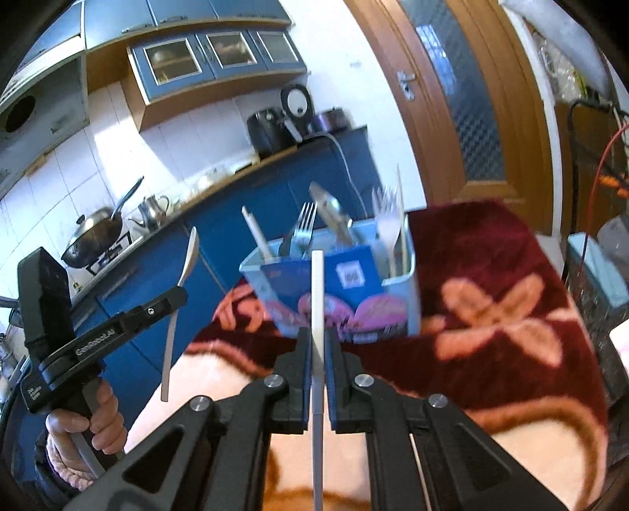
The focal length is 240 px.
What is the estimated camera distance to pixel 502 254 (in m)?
0.26

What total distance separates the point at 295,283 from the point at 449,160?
1.36 meters

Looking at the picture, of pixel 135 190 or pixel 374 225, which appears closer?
pixel 374 225

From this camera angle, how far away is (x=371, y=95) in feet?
3.77

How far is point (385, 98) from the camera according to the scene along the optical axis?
111.6 cm

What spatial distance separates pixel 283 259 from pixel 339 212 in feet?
0.26

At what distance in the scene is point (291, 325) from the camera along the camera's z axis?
29.1cm

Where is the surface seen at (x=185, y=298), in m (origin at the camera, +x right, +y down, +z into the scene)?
(-0.117, 0.023, 0.194)

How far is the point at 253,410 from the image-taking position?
65 mm

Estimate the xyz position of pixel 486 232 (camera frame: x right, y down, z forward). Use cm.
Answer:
(27.3, -6.4, 31.0)

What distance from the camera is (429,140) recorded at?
1.11 m

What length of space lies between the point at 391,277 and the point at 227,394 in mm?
240

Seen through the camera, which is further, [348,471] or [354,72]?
[354,72]

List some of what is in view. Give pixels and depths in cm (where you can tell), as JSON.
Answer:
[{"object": "white stick", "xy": [317, 299], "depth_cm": 12.6}, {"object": "spoon", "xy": [187, 260]}]

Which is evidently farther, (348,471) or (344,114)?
(344,114)

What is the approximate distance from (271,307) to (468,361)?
22.4 centimetres

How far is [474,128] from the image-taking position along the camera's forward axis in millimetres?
909

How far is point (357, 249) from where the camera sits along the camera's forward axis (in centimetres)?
19.3
